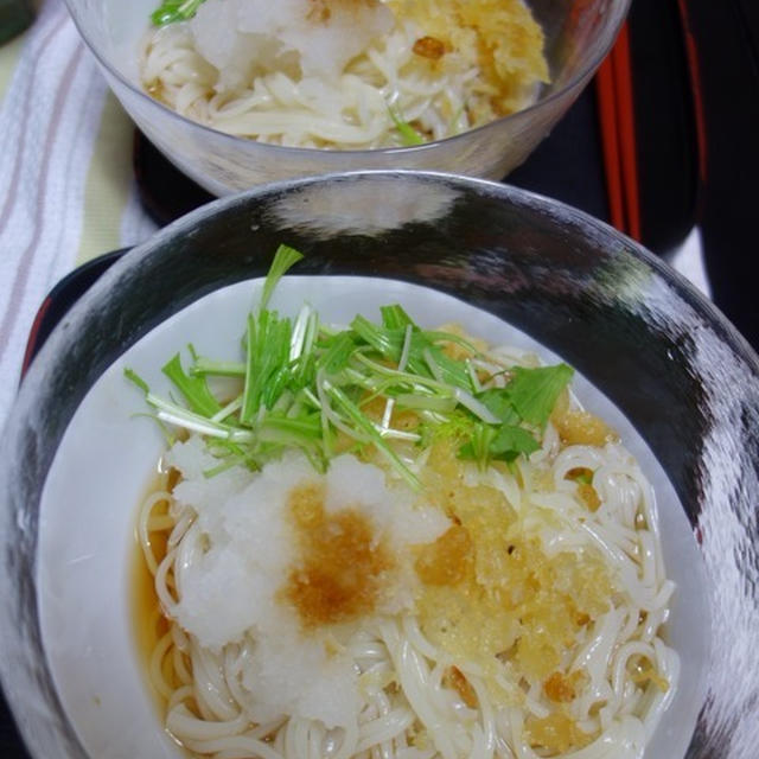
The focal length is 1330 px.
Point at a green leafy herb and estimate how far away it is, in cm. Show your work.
Pixel: (352, 391)
Opposite edges: (128, 377), (555, 399)
Size in pixels = sqrt((555 - 128)^2 + (399 - 377)^2) = 428 px
Actual size ≈ 10.8 cm
Depth = focal length * actual size / size in pixels = 1330 * 10.8 / 428 = 33.6 cm
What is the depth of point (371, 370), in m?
0.340
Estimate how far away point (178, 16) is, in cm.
43.7
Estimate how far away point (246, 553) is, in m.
0.303
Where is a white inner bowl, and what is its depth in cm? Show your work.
Pixel: (128, 471)
Opposite edges: (43, 528), (669, 485)
Size in pixels = sqrt((669 - 43)^2 + (528 - 485)^2) = 627 px
Actual size ≈ 15.3 cm
Depth = focal length * actual size / size in pixels = 1330 * 15.3 / 627 = 32.5 cm
